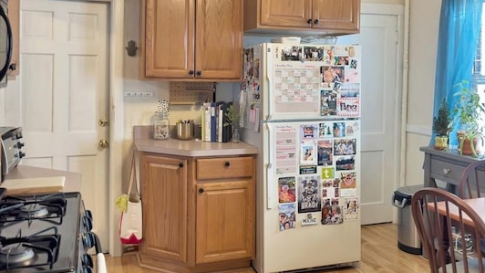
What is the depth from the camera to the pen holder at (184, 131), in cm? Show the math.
Edge pixels: (184, 120), (184, 140)
Physical size across the view: about 14.6 cm
Size in pixels = 140 - 120 = 20 px
Focal length: about 530 px
Depth = focal length * physical size / size in pixels = 530 * 14.6 / 20 = 386.9 cm
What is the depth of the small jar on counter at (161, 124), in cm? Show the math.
Edge pixels: (161, 111), (162, 139)
Physical size across the view: about 21.0 cm
Size in pixels = sqrt((162 - 161)^2 + (139 - 111)^2) = 28 px
Depth = focal length * physical size / size in pixels = 530 * 21.0 / 28 = 397.5 cm
